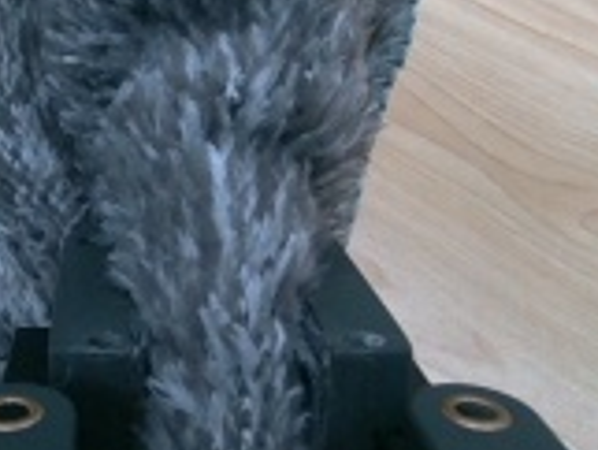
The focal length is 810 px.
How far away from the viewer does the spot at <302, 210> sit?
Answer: 8.6 cm
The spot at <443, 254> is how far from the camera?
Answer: 26.1 cm
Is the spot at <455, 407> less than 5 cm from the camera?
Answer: no
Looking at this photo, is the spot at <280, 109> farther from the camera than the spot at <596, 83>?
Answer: no
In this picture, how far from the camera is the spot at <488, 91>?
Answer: 29.2 cm
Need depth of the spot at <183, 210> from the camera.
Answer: 8.2 cm
